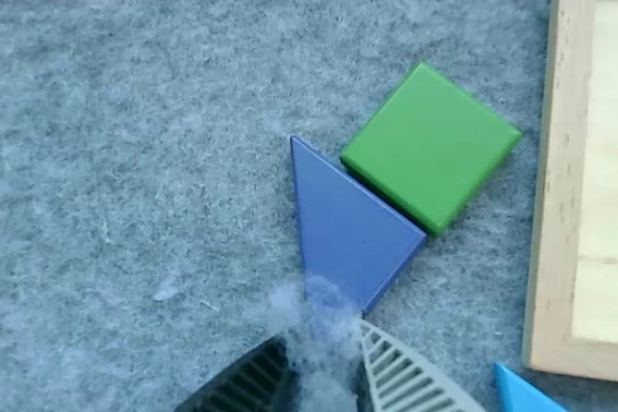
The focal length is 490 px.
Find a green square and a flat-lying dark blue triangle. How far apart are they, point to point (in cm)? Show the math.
Green square: at (432, 144), depth ≈ 12.9 cm
Flat-lying dark blue triangle: at (356, 240), depth ≈ 12.8 cm
Offset across the image ≈ 3.2 cm
Depth offset = 12.9 - 12.8 = 0.1 cm
Straight-line distance = √(offset across the image² + depth offset²) = √(3.2² + 0.1²) = 3.2 cm
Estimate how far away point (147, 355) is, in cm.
13.9
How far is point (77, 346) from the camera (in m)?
0.141
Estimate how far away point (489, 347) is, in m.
0.131
